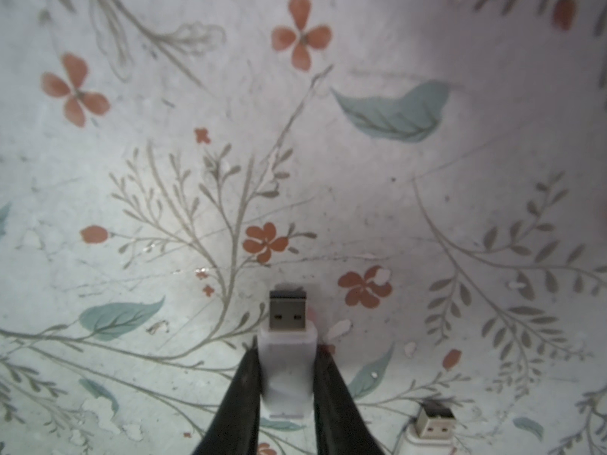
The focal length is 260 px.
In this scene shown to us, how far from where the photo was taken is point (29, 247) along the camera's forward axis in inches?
2.80

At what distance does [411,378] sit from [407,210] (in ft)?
0.226

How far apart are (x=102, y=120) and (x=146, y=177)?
1.6cm

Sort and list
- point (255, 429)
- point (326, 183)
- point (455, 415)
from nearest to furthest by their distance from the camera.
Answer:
point (326, 183), point (255, 429), point (455, 415)

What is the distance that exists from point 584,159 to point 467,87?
0.131 ft

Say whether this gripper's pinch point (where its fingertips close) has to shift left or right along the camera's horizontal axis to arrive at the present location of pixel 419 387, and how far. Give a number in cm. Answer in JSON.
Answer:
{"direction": "right", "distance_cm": 5.3}

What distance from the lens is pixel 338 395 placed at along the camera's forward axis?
7.4 centimetres

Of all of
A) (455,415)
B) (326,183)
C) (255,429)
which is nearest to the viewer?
(326,183)

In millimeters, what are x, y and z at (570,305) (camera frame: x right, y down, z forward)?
(92, 25, 94)

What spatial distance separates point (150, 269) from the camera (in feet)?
0.253

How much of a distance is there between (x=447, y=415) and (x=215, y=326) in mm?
103

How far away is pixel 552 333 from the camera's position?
0.326 ft

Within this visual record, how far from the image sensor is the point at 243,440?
0.214ft

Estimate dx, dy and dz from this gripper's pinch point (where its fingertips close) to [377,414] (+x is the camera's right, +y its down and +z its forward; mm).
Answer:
(37, 26, 17)

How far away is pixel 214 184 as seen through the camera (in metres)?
0.068

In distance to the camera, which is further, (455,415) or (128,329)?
(455,415)

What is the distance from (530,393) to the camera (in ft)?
0.370

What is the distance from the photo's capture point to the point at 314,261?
0.080 meters

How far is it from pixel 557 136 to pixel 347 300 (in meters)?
0.070

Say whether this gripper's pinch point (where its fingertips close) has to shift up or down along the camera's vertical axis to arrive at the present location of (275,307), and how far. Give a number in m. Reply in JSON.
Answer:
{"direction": "up", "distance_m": 0.025}

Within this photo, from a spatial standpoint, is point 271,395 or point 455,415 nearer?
point 271,395

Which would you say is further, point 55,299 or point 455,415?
point 455,415

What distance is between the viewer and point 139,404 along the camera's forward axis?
10.2 centimetres

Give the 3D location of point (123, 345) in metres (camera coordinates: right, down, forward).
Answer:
(-0.065, 0.040, 0.089)

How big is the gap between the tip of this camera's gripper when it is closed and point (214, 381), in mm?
31

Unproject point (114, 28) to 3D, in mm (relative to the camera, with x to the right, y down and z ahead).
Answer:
(-42, -41, 53)

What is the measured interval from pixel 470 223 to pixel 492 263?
0.017 metres
